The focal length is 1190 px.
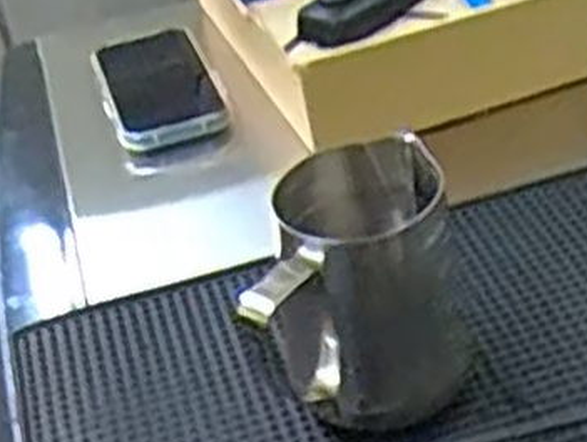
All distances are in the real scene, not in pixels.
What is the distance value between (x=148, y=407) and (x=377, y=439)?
124mm

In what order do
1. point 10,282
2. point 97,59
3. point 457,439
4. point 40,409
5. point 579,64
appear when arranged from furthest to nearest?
point 97,59 > point 579,64 > point 10,282 > point 40,409 > point 457,439

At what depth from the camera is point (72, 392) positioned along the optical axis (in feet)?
2.02

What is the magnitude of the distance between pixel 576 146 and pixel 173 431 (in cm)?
37.4

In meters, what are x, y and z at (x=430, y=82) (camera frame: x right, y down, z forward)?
(0.083, -0.084, 0.726)

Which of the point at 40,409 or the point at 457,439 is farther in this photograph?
the point at 40,409

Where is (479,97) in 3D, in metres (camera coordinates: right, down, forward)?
(0.116, -0.077, 0.744)

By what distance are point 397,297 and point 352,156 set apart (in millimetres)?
67

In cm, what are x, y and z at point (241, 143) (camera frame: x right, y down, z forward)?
(-3.4, -5.1, 79.9)

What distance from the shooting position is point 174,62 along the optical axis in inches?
35.54

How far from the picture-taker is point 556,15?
0.73m

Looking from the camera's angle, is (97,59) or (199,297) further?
(97,59)

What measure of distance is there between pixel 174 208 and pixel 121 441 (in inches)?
9.96

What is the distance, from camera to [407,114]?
0.73m

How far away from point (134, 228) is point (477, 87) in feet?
0.79

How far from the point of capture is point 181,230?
0.82 metres

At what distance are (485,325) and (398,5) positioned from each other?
0.34m

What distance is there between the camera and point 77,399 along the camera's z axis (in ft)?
2.00

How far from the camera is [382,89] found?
717mm

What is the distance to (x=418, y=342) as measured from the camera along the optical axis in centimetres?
54.4

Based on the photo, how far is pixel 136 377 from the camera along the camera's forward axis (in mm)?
618

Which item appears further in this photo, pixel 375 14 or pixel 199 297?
pixel 375 14

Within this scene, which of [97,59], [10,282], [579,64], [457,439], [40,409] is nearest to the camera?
[457,439]
